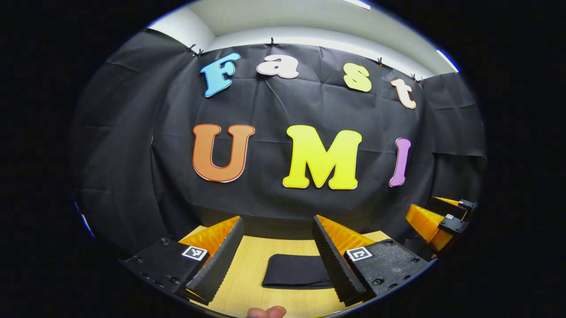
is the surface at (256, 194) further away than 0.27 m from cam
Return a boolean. true
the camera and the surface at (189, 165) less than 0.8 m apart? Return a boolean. true
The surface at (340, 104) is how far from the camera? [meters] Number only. 0.543
